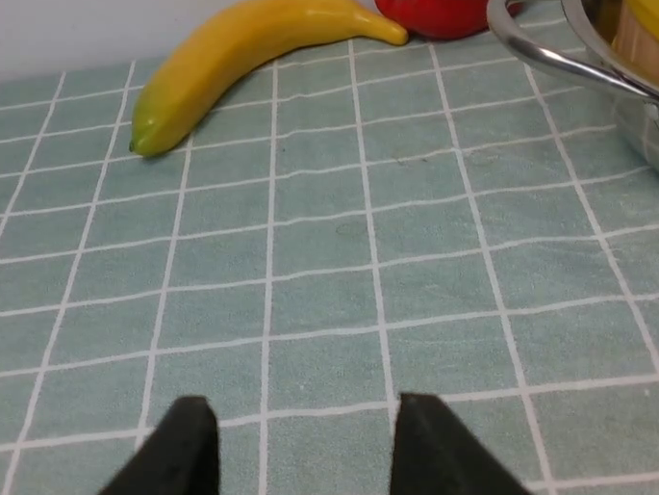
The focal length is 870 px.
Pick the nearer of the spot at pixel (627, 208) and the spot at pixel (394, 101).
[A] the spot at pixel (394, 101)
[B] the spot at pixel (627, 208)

B

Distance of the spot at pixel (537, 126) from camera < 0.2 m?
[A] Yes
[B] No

B

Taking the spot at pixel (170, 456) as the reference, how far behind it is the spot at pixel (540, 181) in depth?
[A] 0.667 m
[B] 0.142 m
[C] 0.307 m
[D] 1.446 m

C

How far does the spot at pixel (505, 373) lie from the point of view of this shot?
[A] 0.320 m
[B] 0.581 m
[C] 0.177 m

A

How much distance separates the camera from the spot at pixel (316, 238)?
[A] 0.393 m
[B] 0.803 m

A

